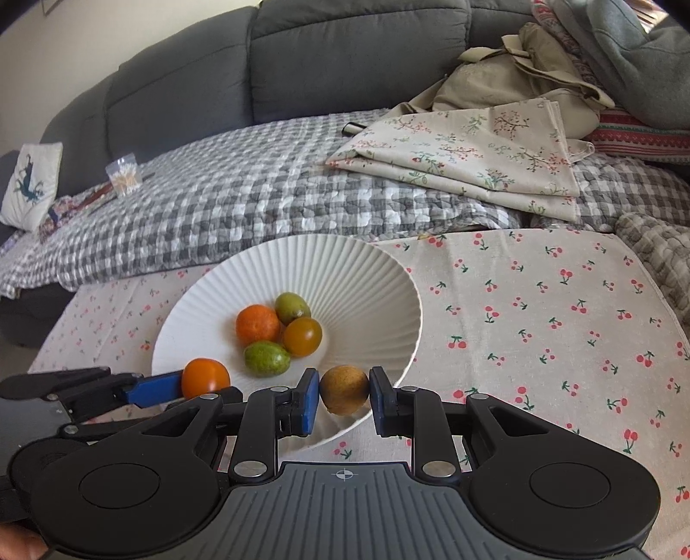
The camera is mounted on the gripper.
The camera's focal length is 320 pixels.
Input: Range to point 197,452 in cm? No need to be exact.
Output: 6
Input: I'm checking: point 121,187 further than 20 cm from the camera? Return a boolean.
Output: True
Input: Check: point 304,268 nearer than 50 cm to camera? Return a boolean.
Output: True
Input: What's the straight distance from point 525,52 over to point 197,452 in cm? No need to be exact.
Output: 70
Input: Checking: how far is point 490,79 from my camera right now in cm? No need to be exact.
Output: 44
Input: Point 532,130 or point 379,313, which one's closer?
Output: point 379,313
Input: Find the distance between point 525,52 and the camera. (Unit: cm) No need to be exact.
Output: 40
